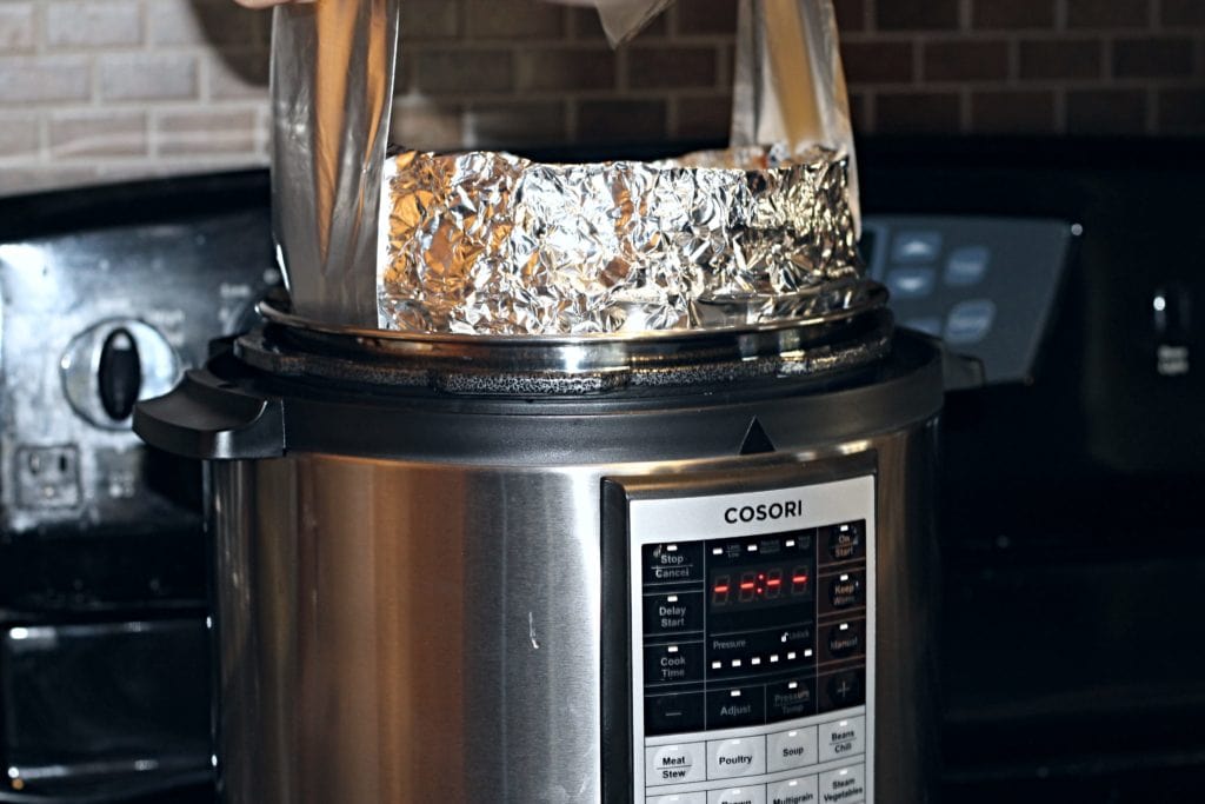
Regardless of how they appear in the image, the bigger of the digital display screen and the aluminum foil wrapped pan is the aluminum foil wrapped pan.
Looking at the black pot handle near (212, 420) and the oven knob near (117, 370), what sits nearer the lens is the black pot handle.
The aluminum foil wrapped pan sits 95 centimetres from the camera.
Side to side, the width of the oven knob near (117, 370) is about 5 centimetres.
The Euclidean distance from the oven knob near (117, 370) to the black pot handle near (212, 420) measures 20 centimetres.
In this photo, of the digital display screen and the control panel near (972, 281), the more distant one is the control panel.
